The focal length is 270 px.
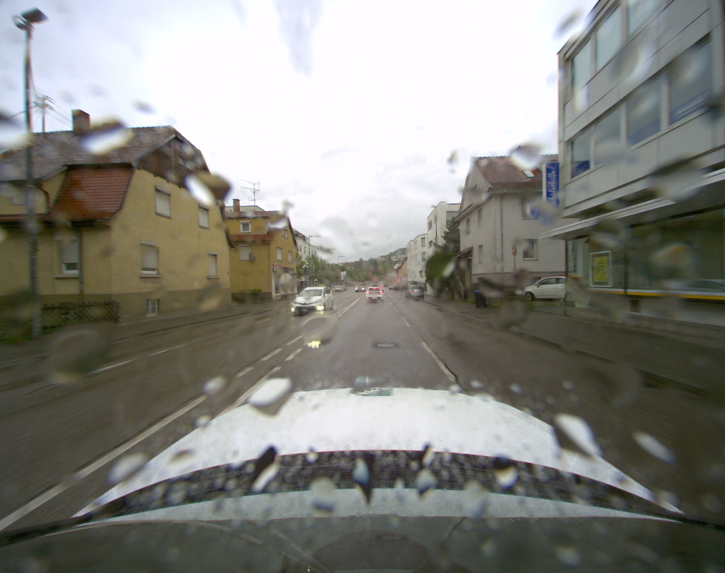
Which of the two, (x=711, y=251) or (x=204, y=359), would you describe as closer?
(x=204, y=359)

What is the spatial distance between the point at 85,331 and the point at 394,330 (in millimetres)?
11436

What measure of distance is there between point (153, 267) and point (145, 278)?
0.83 metres

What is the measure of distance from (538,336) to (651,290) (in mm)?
3587

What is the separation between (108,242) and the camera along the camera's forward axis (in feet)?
38.1

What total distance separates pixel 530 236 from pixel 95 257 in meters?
24.0

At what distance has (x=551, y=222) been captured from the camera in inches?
732

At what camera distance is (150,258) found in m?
13.7

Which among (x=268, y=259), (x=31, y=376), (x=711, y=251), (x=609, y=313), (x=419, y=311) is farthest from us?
(x=268, y=259)

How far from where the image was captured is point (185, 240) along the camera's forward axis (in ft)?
52.4

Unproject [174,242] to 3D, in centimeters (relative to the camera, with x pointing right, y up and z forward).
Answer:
(-1078, 232, 1513)

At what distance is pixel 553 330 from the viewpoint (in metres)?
8.35

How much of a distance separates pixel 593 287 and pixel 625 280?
4.67 ft

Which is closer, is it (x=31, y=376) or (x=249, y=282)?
(x=31, y=376)

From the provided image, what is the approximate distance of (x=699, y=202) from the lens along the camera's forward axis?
20.3 ft

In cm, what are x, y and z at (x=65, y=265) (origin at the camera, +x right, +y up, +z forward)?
(-1329, 82, 1191)

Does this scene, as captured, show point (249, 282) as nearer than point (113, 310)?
No

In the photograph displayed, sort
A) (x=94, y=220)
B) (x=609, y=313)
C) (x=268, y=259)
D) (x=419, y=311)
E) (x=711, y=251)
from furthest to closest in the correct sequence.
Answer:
(x=268, y=259), (x=419, y=311), (x=94, y=220), (x=609, y=313), (x=711, y=251)

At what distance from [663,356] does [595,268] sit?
6085 mm

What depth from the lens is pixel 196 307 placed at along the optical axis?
1676 cm

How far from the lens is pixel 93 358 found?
6.40 metres

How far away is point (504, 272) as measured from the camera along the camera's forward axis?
738 inches

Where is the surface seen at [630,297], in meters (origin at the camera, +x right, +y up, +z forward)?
(8.21, -0.38, 8.46)
